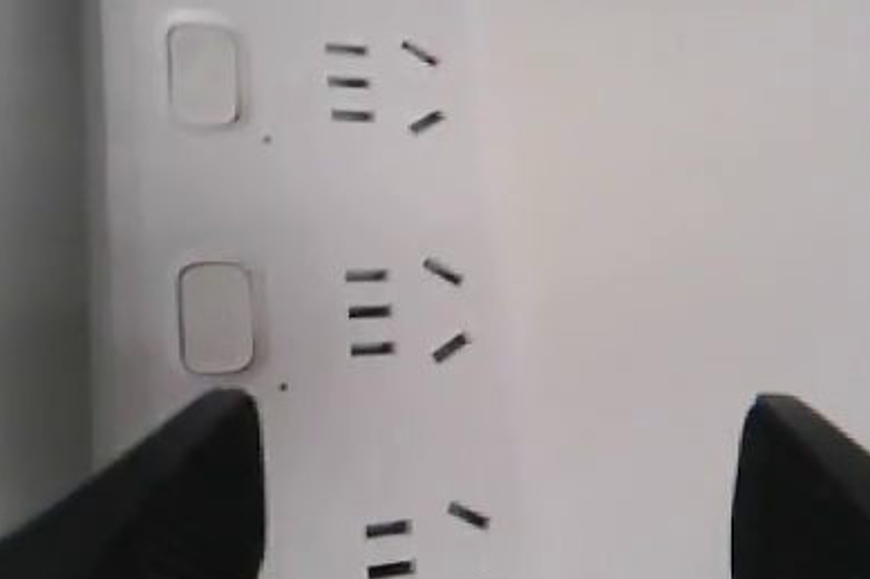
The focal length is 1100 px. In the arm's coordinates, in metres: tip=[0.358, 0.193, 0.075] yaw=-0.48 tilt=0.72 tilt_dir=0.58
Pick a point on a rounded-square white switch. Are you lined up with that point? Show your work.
Rounded-square white switch: pixel (213, 289)
Spot straight below the gripper: (342, 522)
Offset right in the picture ≈ -0.022 m
Offset up in the picture ≈ 0.035 m
Picture right, in the arm's axes = (cos(yaw), sin(yaw)) = (cos(-0.48), sin(-0.48)) = (0.887, -0.462)
Picture up, in the arm's axes = (-sin(yaw), cos(yaw)) = (0.462, 0.887)
Move = offset right · picture right + offset up · picture up = -0.022 · (0.887, -0.462) + 0.035 · (0.462, 0.887) = (-0.003, 0.041) m
New position = tip + move = (0.358, 0.193) + (-0.003, 0.041) = (0.355, 0.234) m
Distance to move = √((-0.003)² + 0.041²) = 0.041 m
Lined up (within 0.02 m)? 0.041 ≥ 0.02, so no
